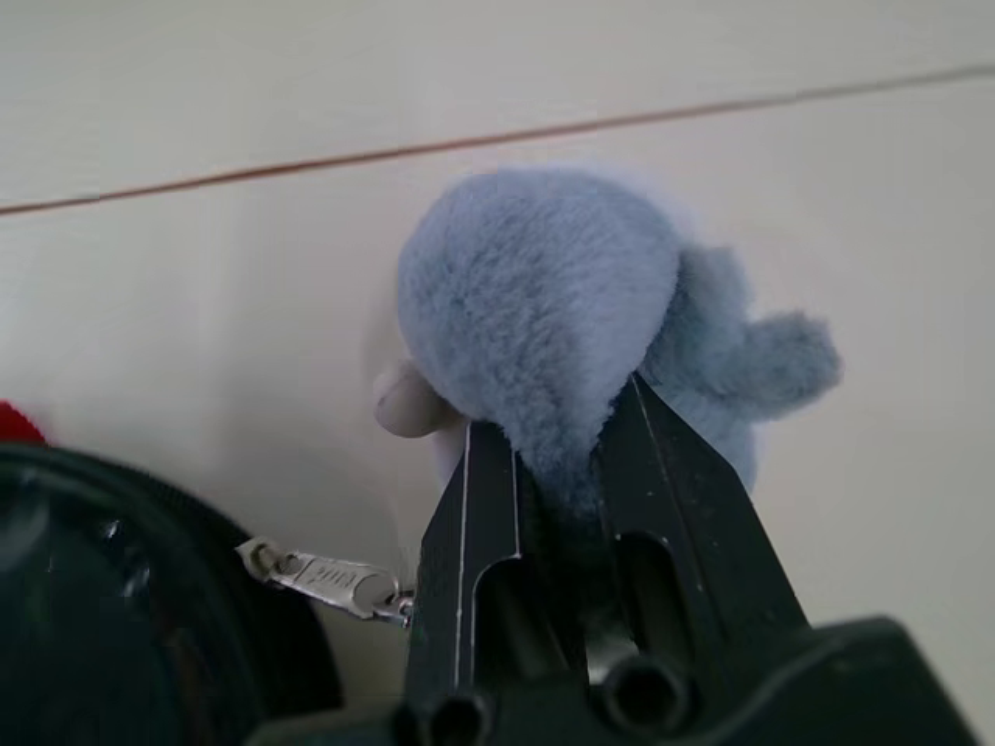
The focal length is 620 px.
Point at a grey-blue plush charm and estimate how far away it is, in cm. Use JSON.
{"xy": [546, 310], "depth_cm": 7.3}
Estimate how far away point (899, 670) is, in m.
0.045
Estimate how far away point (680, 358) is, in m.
0.089
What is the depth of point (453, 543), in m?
0.066
